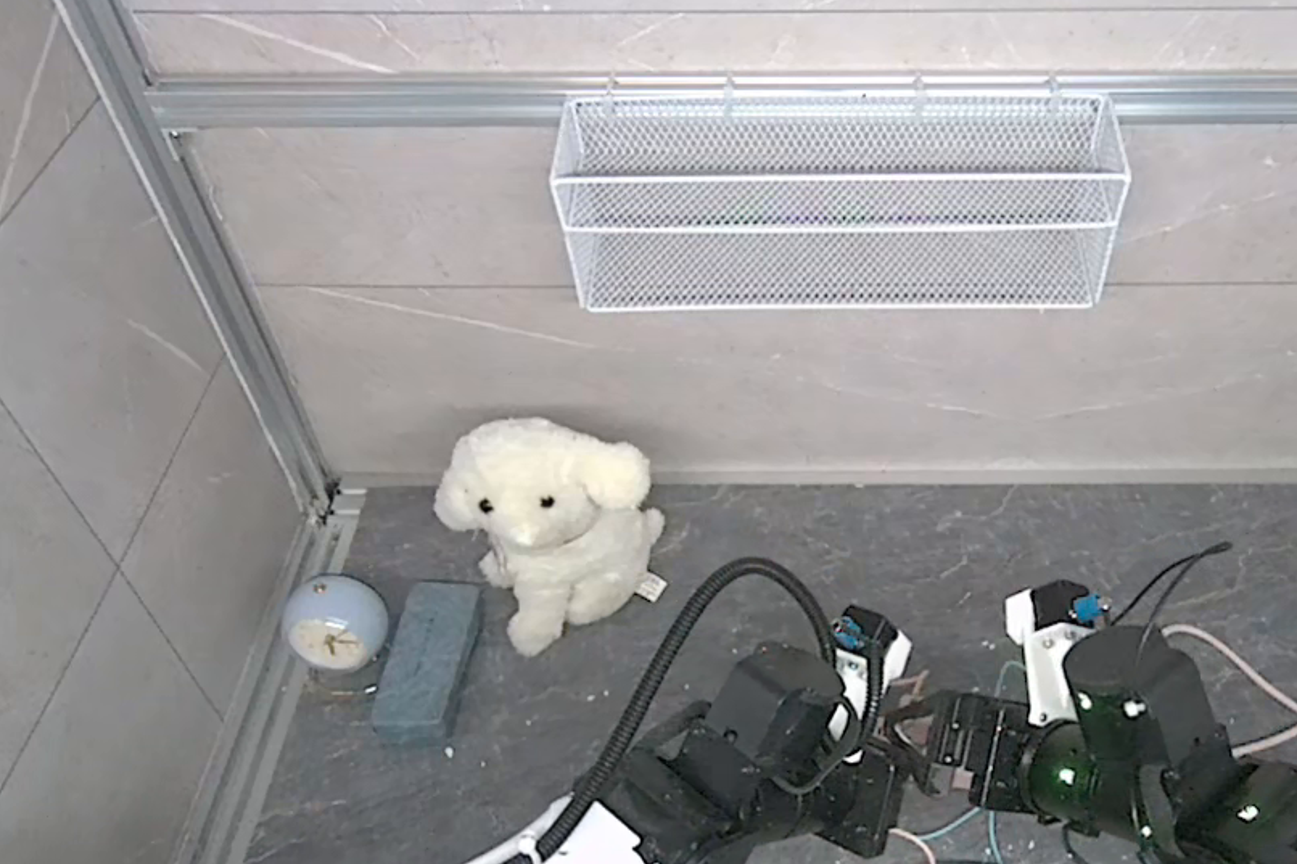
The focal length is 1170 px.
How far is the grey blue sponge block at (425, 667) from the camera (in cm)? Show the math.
True size ≈ 16.1 cm
Opposite edges: (400, 748), (450, 586)
Size in pixels = √((450 - 400)² + (748 - 586)²) = 170 px
Distance = focal length × true size / size in pixels = 1170 × 16.1 / 170 = 110.8 cm
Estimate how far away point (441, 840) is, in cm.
97.7
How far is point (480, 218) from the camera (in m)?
1.032
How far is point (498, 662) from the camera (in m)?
1.086
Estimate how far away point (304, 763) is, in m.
1.024
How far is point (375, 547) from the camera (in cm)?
118.1
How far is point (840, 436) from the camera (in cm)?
122.7
